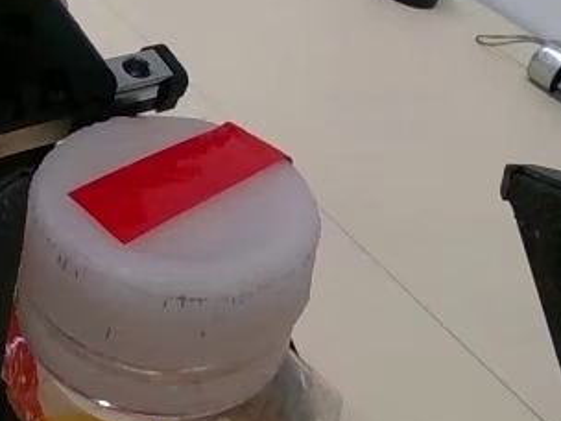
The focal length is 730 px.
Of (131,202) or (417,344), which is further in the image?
(417,344)

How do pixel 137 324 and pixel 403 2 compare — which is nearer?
pixel 137 324

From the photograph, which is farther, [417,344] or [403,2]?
[403,2]

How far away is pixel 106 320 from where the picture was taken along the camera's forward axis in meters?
0.093

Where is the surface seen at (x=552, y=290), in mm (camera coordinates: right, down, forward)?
(34, 10, 98)

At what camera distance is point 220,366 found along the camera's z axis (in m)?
0.100

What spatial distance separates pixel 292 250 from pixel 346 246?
0.908 ft

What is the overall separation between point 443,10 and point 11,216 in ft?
2.069

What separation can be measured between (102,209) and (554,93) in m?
0.554

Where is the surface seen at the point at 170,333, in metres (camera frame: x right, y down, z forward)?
(-0.014, 0.015, 0.093)

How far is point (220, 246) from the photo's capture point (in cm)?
9.6

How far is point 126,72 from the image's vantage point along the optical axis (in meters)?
0.147

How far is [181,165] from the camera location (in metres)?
0.108

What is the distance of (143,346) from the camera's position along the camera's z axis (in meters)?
0.094

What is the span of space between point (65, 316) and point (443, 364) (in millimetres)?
267

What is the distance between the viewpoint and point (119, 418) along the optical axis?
103 mm

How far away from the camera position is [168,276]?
0.299ft

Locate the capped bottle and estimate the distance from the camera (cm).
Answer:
[167,287], 9.1 cm
